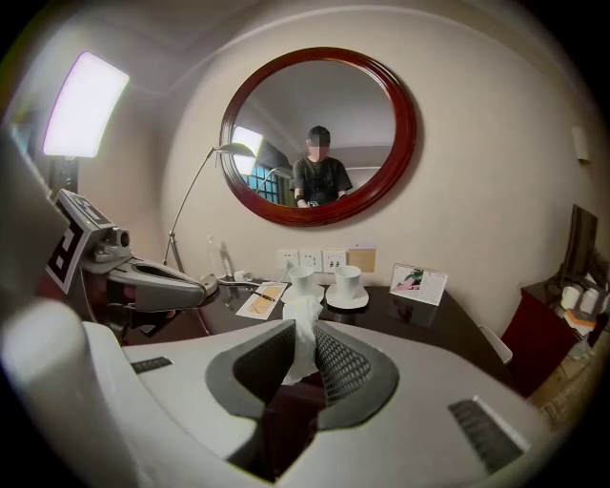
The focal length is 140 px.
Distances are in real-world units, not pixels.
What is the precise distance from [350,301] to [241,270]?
529 millimetres

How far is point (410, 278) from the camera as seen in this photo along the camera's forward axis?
39.8cm

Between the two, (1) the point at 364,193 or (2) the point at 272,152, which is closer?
(1) the point at 364,193

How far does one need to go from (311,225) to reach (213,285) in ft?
1.580

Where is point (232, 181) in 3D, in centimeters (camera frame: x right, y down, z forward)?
(-31.4, -27.9, 54.7)

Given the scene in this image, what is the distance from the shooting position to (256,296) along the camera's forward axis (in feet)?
1.679

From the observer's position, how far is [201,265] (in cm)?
76.9

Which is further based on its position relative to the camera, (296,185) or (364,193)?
(296,185)

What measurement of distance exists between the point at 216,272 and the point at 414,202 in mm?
895

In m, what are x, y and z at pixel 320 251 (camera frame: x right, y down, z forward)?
(0.058, 0.017, 0.540)

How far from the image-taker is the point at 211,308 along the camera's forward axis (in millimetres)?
444

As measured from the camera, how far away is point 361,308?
0.405 meters

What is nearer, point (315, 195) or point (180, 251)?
point (315, 195)

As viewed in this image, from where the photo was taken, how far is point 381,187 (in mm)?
409

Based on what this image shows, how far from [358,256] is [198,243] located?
848 mm

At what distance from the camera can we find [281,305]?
0.456 meters

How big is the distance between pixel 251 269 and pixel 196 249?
0.412 m

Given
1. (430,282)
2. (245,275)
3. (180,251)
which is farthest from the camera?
(180,251)

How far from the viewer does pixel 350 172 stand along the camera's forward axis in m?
0.433

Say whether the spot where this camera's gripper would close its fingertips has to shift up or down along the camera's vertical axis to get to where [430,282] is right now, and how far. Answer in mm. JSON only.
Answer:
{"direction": "down", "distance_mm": 57}

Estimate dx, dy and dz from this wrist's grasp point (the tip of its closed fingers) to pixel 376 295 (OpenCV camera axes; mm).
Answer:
(250, 117, 347)

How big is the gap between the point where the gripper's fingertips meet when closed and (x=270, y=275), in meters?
0.561

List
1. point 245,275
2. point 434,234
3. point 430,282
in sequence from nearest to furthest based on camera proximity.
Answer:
1. point 430,282
2. point 434,234
3. point 245,275

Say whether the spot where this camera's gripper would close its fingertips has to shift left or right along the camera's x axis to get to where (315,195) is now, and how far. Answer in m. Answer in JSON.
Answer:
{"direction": "right", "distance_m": 0.040}

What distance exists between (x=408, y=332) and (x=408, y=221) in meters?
0.346

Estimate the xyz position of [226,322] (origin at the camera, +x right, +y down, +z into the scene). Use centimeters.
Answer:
(-24.3, 23.3, 38.0)

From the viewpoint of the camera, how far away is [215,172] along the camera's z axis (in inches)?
22.85
